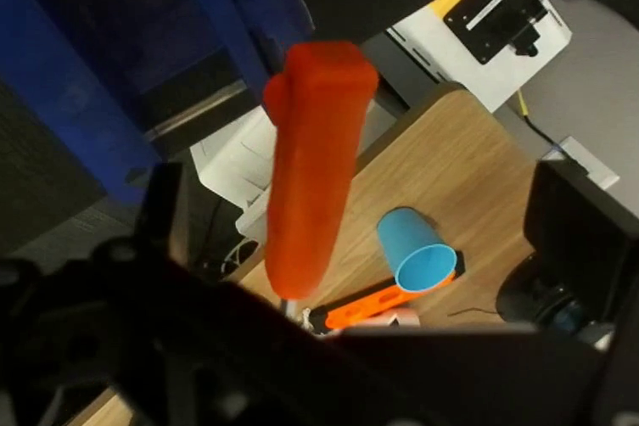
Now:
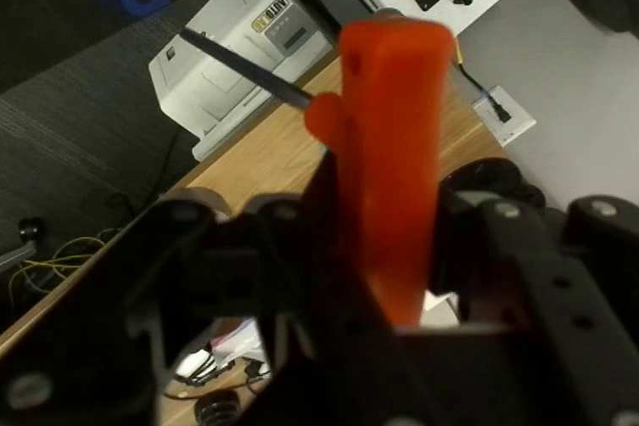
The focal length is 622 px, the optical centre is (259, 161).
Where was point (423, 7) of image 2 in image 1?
[481, 60]
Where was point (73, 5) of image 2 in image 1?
[58, 165]
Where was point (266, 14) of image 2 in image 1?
hidden
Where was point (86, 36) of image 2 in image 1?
[78, 197]
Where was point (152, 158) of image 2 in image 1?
[195, 227]
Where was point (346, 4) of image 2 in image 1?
[394, 61]
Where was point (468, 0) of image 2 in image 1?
[533, 51]
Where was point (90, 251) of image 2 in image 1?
hidden
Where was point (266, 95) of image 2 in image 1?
hidden
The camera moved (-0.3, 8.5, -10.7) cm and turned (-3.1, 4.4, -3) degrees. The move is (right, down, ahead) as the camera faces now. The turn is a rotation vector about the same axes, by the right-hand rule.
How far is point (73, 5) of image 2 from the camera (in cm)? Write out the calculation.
Same point in image 1: (58, 165)
Lens distortion: small
Corrected for the turn = (58, 165) rotated by (3.1, -4.4, 3) degrees = (4, 119)
Shift in y = 119 - 5 = 114 px
Pixels from centre = 119 - 161 = -42 px
Depth = (focal length × move down - pixels from centre × move ahead) / shift = (622 × 8.5 - (-42) × (-10.7)) / 114 = (5287 - 449.4) / 114 = 4837.6 / 114 = 42.4 cm
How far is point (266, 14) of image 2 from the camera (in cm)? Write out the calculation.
Same point in image 1: hidden, so can't triangulate
Depth ≈ 137.8 cm
